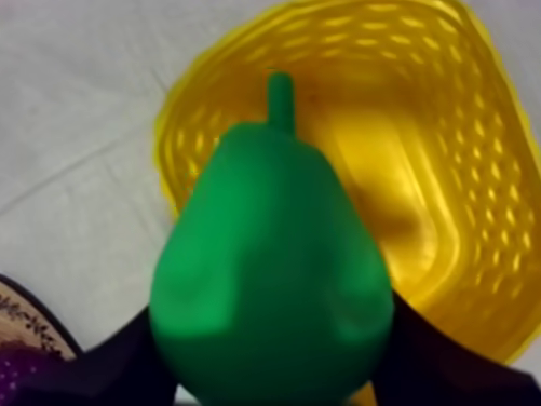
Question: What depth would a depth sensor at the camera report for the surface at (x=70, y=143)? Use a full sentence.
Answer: The camera is separated from the surface at (x=70, y=143) by 0.316 meters.

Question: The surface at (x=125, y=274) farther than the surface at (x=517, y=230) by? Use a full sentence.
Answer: Compared with the surface at (x=517, y=230), the surface at (x=125, y=274) is farther from the lens by 0.096 meters.

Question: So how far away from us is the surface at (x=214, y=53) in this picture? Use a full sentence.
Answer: The surface at (x=214, y=53) has a depth from the camera of 0.188 meters.

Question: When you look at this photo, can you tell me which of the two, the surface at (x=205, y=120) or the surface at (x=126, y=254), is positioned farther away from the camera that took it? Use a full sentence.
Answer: Between the surface at (x=205, y=120) and the surface at (x=126, y=254), the one lying at greater depth is the surface at (x=126, y=254).

